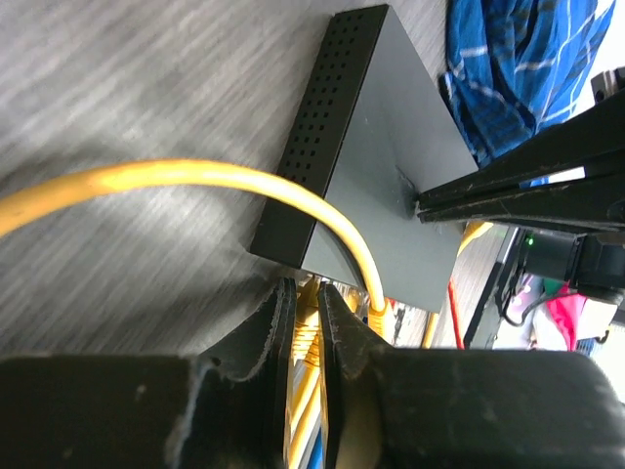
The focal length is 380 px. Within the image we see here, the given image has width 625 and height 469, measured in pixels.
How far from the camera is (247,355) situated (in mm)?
75

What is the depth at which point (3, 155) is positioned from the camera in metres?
0.080

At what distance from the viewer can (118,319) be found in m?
0.107

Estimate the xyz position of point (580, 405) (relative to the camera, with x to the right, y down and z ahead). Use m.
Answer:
(0.022, 0.014, 0.031)

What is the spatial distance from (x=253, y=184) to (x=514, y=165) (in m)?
0.104

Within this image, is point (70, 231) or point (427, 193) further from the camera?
point (427, 193)

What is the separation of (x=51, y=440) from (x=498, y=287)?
530 millimetres

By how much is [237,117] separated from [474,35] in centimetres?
18.7

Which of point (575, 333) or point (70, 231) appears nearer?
point (70, 231)

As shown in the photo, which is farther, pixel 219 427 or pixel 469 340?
pixel 469 340

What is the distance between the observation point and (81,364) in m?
0.033

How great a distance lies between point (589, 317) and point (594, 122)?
34.91 inches

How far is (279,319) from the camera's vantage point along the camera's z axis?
99 mm

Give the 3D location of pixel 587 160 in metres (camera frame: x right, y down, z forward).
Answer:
(0.095, -0.026, 0.131)

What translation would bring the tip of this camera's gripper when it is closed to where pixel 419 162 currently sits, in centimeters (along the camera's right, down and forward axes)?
(5.3, -5.3, 3.0)

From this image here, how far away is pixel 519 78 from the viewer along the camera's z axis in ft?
0.892

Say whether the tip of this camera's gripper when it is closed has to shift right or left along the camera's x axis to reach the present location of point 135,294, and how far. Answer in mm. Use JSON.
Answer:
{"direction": "left", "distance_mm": 48}

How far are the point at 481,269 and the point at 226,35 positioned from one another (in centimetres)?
38.5

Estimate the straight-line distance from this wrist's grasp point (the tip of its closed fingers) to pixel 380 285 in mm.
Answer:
33

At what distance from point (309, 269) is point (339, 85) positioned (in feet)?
0.219

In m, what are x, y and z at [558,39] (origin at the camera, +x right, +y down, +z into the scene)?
(0.171, -0.138, 0.265)

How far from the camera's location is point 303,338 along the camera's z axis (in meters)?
0.142

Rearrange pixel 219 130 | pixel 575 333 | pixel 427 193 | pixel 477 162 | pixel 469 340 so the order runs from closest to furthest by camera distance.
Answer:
pixel 219 130, pixel 427 193, pixel 477 162, pixel 469 340, pixel 575 333

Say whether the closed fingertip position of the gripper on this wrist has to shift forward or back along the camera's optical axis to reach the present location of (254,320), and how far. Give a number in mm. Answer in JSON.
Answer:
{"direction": "back", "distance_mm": 52}

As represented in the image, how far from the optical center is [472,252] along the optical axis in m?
0.377

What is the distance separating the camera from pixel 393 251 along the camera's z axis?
0.177 meters

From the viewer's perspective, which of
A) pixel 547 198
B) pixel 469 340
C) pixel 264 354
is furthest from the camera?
pixel 469 340
